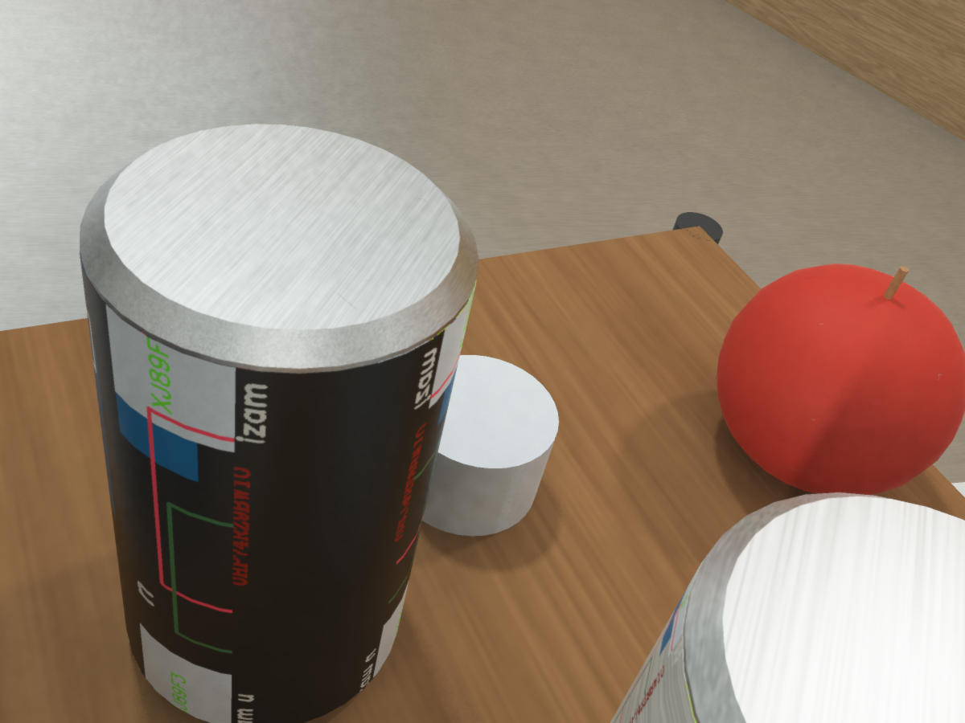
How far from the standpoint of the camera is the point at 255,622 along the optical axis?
186mm

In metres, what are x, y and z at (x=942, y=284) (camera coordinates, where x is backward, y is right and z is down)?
(-2.365, 1.129, -0.189)

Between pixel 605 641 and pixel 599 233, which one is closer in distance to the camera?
pixel 605 641

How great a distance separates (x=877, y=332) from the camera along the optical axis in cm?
26.7

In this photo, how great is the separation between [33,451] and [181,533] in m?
0.119

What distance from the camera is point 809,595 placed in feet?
0.451

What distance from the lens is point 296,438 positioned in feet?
0.496

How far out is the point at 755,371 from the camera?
0.280m

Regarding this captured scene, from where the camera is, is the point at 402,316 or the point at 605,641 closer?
the point at 402,316

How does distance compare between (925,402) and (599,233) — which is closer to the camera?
(925,402)

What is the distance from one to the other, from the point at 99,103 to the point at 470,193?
2.960 feet

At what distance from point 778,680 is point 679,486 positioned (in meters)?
0.176

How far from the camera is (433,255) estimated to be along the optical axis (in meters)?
0.160

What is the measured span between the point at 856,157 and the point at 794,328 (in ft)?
9.085

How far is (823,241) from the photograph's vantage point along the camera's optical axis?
2.413 metres

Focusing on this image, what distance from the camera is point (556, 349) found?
0.338 meters

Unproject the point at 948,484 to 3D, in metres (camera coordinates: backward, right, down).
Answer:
(-0.324, 0.157, 0.041)
